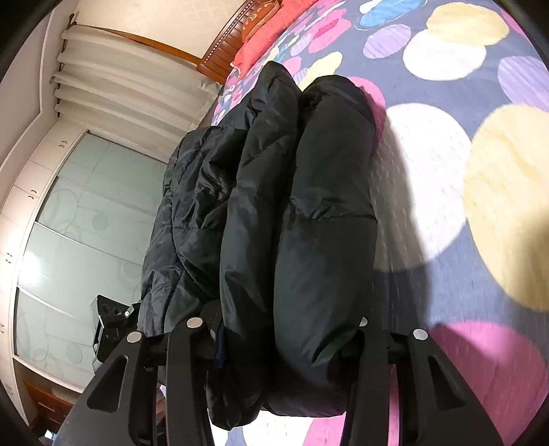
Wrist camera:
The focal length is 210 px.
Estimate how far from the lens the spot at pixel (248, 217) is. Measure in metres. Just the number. 0.088
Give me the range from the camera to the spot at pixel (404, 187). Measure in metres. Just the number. 0.112
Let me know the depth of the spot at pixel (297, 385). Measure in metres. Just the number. 0.067
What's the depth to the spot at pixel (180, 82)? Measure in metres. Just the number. 1.428
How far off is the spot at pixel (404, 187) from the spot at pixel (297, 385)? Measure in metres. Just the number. 0.123
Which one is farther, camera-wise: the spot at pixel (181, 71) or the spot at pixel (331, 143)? spot at pixel (181, 71)
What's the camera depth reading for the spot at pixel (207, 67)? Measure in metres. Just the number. 1.346
